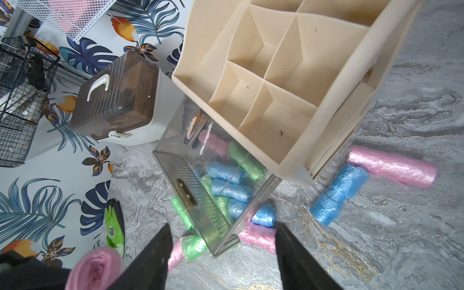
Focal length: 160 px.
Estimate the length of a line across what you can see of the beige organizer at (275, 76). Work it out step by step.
True span ≈ 24.1 cm
Edge pixels: (191, 11), (370, 99)
Span in the image = √((370 - 191)² + (99 - 11)²) = 199 px
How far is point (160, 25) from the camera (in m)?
0.526
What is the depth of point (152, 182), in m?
0.588
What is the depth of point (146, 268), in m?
0.065
